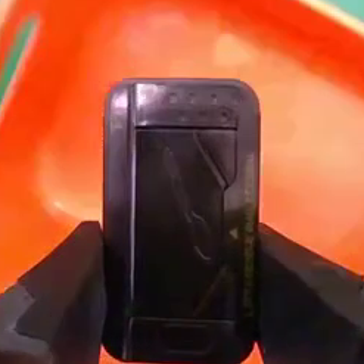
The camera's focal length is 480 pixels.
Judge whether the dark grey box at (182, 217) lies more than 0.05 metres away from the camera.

Yes

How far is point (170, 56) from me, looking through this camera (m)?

Around 0.205 metres

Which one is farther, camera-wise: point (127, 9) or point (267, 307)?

Point (127, 9)

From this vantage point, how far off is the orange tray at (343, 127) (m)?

Around 0.215 metres

